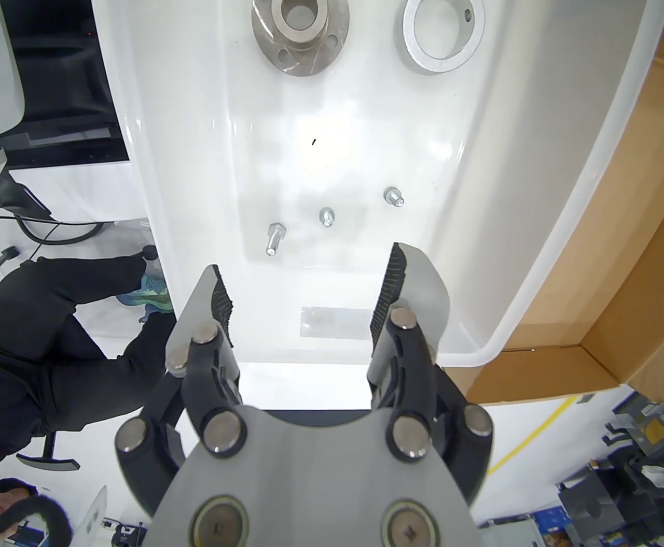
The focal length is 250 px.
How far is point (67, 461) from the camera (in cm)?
74.9
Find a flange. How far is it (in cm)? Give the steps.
Pixel: (270, 42)
Endpoints: (256, 38), (346, 38)
Span in the image = 346 − 256 = 90 px
Actual span ≈ 5.3 cm
Distance from the camera = focal length × actual span ÷ span in the image = 250 × 5.3 ÷ 90 = 14.7 cm
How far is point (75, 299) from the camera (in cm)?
64.4
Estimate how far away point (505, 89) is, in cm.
15.7
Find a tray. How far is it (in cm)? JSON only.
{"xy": [362, 129], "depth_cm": 17.3}
